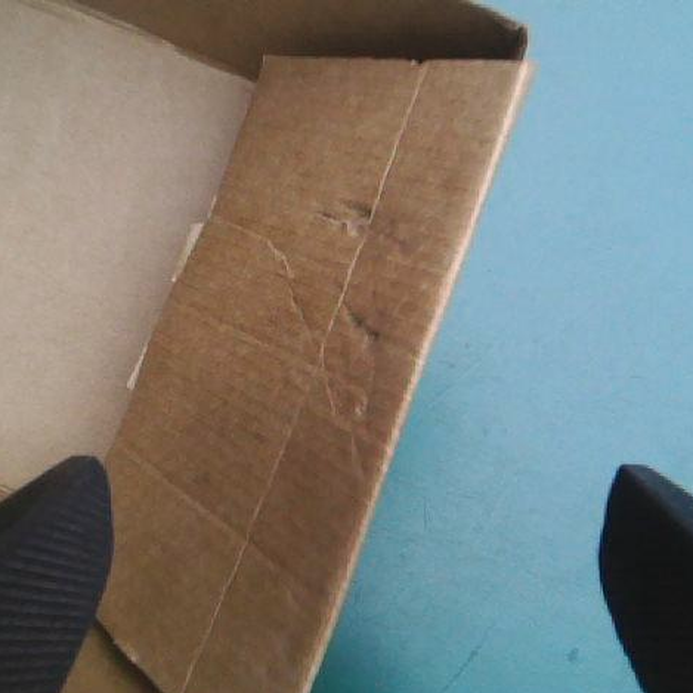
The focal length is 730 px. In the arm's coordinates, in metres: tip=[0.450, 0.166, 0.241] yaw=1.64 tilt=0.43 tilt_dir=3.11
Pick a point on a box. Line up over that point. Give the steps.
Box: at (176, 222)
Where the gripper would land: (346, 472)
Offset right in the image: about -0.060 m
Offset up in the image: about 0.076 m
Image right, in the arm's axes = (cos(yaw), sin(yaw)) = (cos(1.64), sin(1.64)) = (-0.069, 0.998)
Image up, in the arm's axes = (-sin(yaw), cos(yaw)) = (-0.998, -0.069)
Move = offset right * image right + offset up * image up = -0.060 * (-0.069, 0.998) + 0.076 * (-0.998, -0.069) = (-0.072, -0.065) m
Target = tip + move = (0.450, 0.166) + (-0.072, -0.065) = (0.378, 0.101) m
Distance to move = sqrt((-0.072)^2 + (-0.065)^2) = 0.097 m
Lined up before the move (within 0.02 m)? 0.097 >= 0.02, so no
